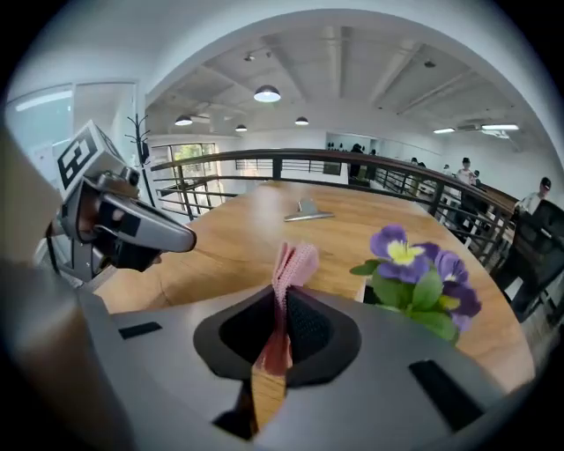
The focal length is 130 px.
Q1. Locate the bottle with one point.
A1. bottle not visible

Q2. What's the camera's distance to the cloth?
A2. 0.102 m

